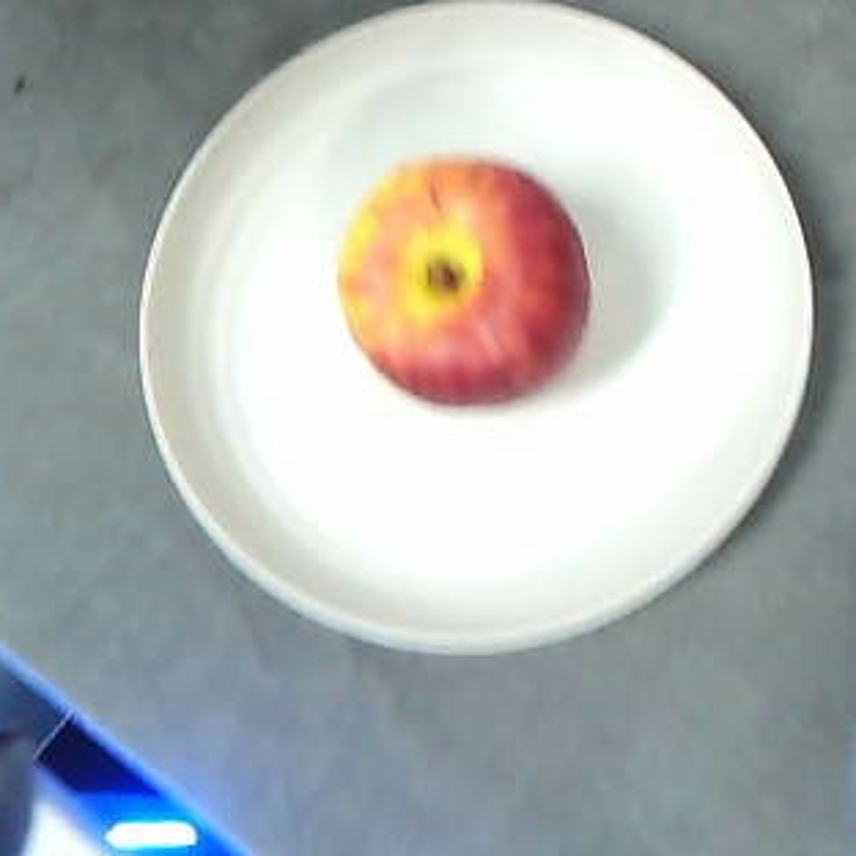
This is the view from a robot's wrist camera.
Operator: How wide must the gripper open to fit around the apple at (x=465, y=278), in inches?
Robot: ~2.7 inches
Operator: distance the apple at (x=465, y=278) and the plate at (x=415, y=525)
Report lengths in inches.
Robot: ~3.2 inches
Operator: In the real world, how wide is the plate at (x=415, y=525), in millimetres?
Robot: ~202 millimetres
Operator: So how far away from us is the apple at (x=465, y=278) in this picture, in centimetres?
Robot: ~33.4 centimetres
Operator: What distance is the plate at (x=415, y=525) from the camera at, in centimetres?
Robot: ~37.8 centimetres
